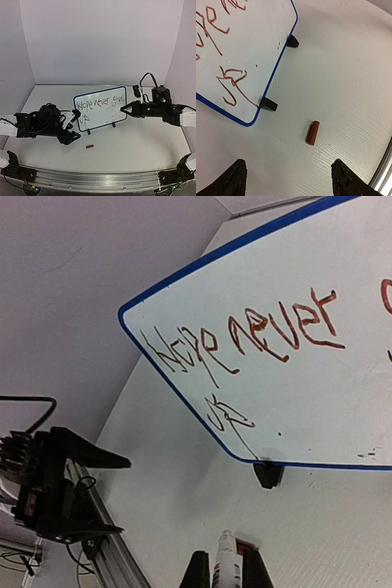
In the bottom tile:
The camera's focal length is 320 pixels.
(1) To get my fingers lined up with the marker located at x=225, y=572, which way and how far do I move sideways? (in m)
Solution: Left 0.003m.
